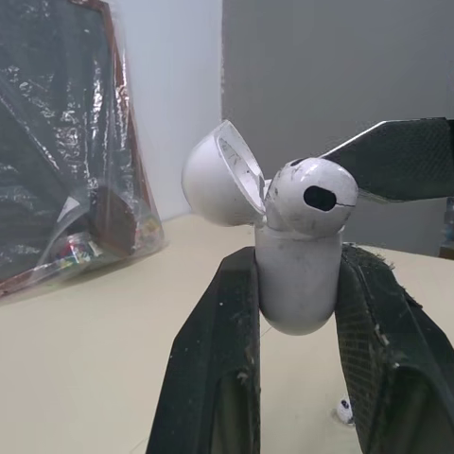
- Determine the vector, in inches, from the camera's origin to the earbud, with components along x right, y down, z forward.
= (0.4, -0.2, 2.8)
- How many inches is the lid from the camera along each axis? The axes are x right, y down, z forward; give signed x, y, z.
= (-0.4, -0.4, 3.0)
